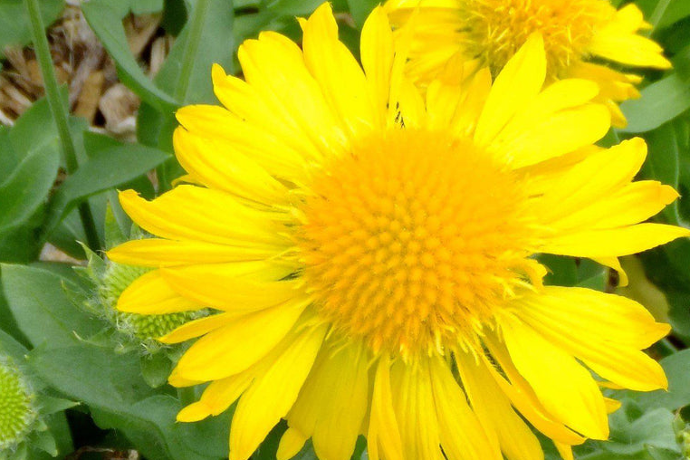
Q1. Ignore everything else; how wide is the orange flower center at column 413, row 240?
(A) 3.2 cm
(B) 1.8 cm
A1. A

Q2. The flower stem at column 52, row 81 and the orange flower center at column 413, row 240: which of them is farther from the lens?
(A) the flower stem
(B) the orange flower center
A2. A

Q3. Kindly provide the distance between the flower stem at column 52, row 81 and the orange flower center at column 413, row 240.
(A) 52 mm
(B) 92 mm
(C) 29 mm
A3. B

